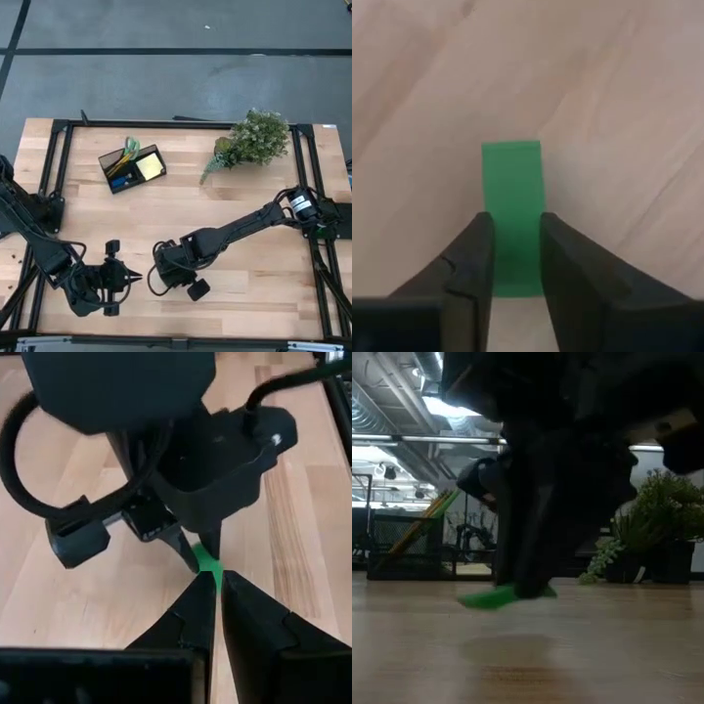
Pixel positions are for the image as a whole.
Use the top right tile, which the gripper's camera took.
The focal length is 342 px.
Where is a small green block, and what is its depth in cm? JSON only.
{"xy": [512, 182], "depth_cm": 11.0}
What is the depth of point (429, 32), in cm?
12.7
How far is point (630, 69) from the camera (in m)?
0.12
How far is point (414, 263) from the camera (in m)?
0.12
